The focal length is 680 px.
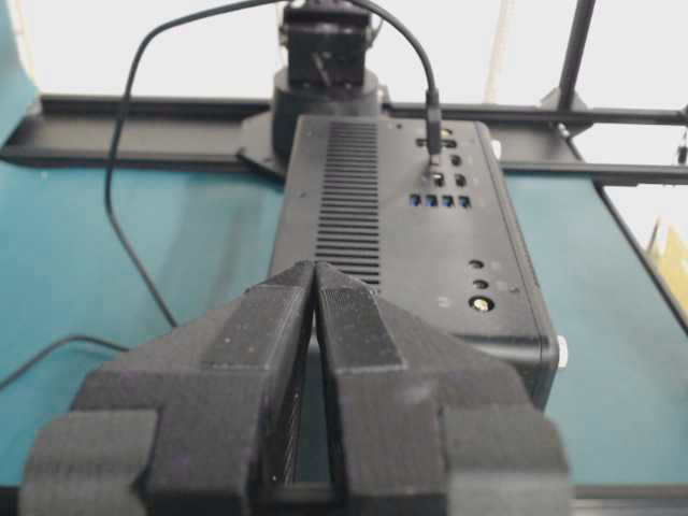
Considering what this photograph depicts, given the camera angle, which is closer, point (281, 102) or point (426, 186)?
point (426, 186)

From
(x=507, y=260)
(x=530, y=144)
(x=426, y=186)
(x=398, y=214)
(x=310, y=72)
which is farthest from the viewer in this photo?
(x=530, y=144)

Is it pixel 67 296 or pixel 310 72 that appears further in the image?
pixel 310 72

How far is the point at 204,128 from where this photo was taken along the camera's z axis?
891 millimetres

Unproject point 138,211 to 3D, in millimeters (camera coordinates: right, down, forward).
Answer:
(-200, -44, 710)

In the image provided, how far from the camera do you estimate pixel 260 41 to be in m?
1.353

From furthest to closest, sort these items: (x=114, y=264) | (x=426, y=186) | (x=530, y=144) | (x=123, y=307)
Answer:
(x=530, y=144) > (x=114, y=264) > (x=123, y=307) > (x=426, y=186)

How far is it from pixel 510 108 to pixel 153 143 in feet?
1.557

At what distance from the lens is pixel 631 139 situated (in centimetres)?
95.4

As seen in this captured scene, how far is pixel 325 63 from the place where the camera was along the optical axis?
72.0 centimetres

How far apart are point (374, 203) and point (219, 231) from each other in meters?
0.360

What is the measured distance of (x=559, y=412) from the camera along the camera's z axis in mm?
496

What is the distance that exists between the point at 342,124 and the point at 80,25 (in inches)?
44.11

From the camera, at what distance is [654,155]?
96.4 cm

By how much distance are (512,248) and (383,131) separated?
0.135m

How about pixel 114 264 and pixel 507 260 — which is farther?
pixel 114 264

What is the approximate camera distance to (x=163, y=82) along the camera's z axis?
1.364 m

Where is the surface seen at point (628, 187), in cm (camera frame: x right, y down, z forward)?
(36.7, -8.2, 84.4)

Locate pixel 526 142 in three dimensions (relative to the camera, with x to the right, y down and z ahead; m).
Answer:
(0.251, -0.143, 0.881)

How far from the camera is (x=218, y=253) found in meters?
0.650

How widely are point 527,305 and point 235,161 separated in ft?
1.808

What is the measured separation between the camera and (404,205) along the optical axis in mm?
346

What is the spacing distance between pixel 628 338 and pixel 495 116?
439mm
